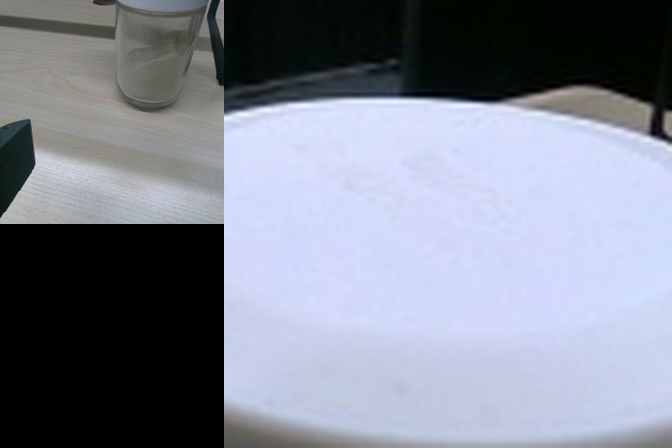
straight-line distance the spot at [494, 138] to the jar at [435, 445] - 4.5 centimetres
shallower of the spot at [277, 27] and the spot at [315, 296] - the spot at [315, 296]
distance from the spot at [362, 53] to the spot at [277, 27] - 28.7 centimetres
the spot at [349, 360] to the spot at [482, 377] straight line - 0.9 centimetres
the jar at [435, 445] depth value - 5.5 centimetres
